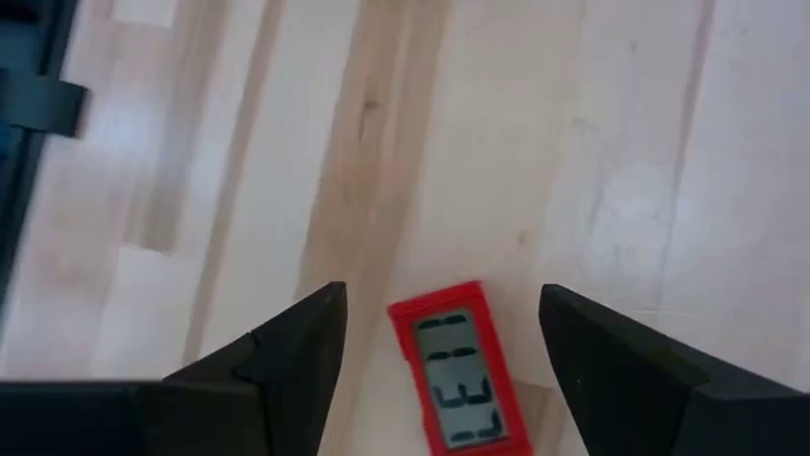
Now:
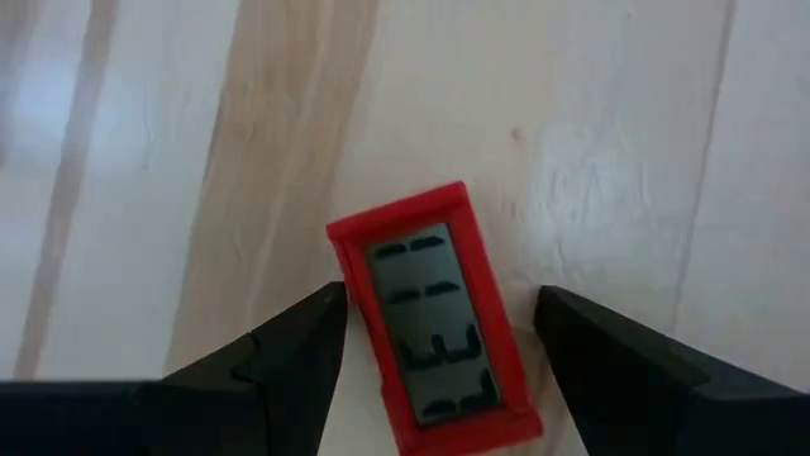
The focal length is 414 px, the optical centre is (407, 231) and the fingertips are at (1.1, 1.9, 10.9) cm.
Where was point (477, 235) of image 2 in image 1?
[489, 316]
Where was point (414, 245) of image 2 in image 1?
[445, 321]
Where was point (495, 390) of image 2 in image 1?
[502, 425]
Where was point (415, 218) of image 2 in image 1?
[447, 303]
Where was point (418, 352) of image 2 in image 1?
[448, 396]
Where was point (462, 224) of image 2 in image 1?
[478, 309]
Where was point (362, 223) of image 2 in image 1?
[411, 305]
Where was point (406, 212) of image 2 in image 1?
[441, 299]
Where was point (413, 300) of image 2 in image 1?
[444, 359]
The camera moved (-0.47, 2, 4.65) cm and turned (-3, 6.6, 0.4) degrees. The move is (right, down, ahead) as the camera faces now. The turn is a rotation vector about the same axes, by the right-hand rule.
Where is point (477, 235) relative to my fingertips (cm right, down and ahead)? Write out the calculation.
In image 1: (489, 316)
Lens distortion: small
With the camera's turn undone = (489, 316) rotated by (3, -6.6, -0.4) degrees = (440, 292)
Disparity in y = 292 - 235 = 57 px
Pixels from centre = 292 - 231 = 61 px
Depth = (focal length * move down - pixels from centre * move ahead) / disparity = (414 * 2 - 61 * 4.65) / 57 = (828 - 283.65) / 57 = 544.35 / 57 = 9.6 cm
Right of the camera = (x - centre x) * depth / focal length = (477 - 407) * 9.6 / 414 = 1.6 cm
Down from the camera = (y - centre y) * depth / focal length = (235 - 231) * 9.6 / 414 = 0.1 cm
Offset = (right, down, depth) - fingertips = (1.6, 0.1, 9.6) - (1.1, 1.9, 10.9) = (0.5, -1.8, -1.3) cm
Between the fingers? no
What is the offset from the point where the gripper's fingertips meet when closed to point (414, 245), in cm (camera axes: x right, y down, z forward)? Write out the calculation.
In image 1: (445, 321)
Lens distortion: small
With the camera's turn undone = (445, 321) rotated by (3, -6.6, -0.4) degrees = (398, 298)
Disparity in y = 298 - 245 = 53 px
Pixels from centre = 298 - 231 = 67 px
Depth = (focal length * move down - pixels from centre * move ahead) / disparity = (414 * 2 - 67 * 4.65) / 53 = (828 - 311.55) / 53 = 516.45 / 53 = 9.7 cm
Right of the camera = (x - centre x) * depth / focal length = (414 - 407) * 9.7 / 414 = 0.2 cm
Down from the camera = (y - centre y) * depth / focal length = (245 - 231) * 9.7 / 414 = 0.3 cm
Offset = (right, down, depth) - fingertips = (0.2, 0.3, 9.7) - (1.1, 1.9, 10.9) = (-0.9, -1.6, -1.2) cm
Between the fingers? no
